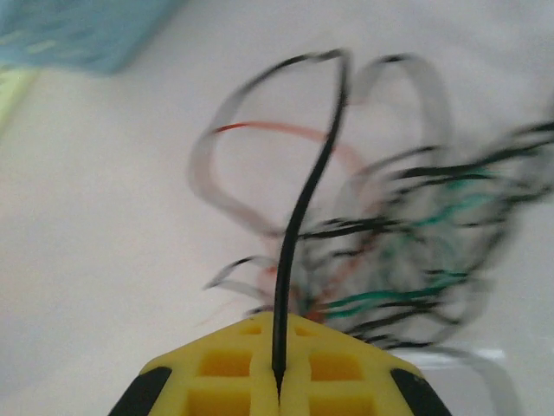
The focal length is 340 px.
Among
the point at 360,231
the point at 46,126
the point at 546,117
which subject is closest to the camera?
the point at 546,117

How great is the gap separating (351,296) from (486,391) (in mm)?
71

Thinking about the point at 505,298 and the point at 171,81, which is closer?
the point at 505,298

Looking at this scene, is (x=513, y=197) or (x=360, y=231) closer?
(x=513, y=197)

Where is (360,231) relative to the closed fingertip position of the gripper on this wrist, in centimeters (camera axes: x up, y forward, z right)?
(2.2, 7.5, 4.1)

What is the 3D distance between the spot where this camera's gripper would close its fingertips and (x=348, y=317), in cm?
9.4

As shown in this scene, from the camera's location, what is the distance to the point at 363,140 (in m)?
0.162

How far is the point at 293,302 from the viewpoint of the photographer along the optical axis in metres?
0.190

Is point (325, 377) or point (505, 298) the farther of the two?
point (505, 298)

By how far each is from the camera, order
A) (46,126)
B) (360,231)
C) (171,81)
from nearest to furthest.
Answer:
(360,231)
(171,81)
(46,126)

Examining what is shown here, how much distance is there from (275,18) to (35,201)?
25.8cm

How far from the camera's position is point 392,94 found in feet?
0.504

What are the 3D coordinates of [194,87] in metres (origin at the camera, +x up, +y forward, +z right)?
(0.071, 0.202, -0.048)

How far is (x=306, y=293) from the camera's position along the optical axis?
186 mm

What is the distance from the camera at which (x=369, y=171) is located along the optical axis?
0.163 meters

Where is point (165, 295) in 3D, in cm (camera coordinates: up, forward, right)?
(-6.1, 23.6, -7.6)

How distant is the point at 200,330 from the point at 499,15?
22.8 cm

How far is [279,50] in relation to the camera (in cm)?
17.5

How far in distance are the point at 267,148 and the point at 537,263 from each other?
0.133 meters

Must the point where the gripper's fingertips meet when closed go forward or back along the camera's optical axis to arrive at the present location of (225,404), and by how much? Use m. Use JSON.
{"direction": "back", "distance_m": 0.034}

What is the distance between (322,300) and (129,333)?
0.164 metres

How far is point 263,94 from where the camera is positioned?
18.2cm

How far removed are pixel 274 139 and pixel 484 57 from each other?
0.327ft

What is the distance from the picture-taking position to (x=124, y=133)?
0.767 ft

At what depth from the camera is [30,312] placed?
0.322 meters

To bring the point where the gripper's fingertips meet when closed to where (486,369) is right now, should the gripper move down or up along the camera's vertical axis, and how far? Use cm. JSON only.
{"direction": "down", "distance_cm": 3.8}

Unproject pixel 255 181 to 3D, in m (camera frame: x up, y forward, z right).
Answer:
(0.015, 0.192, -0.011)
